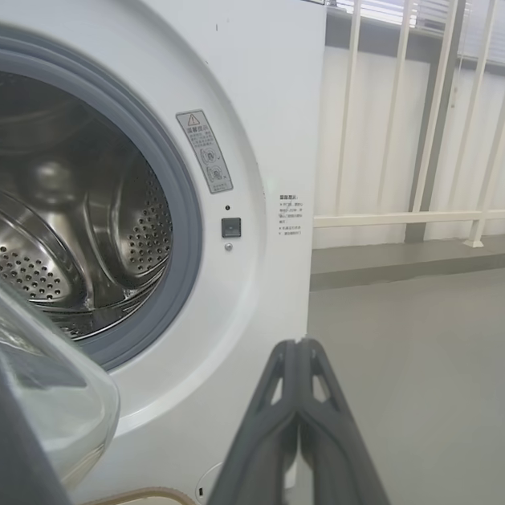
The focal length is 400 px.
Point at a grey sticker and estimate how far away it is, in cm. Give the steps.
Location: (205, 152)
Edge pixels: (188, 112), (225, 191)
Apparent size = sqrt((225 - 188)**2 + (191 - 112)**2) = 87 px
True size ~ 8.2 cm
Depth = focal length * true size / apparent size = 400 * 8.2 / 87 = 37.7 cm
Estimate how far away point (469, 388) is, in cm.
93.3
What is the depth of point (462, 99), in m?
1.434
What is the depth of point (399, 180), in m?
1.542
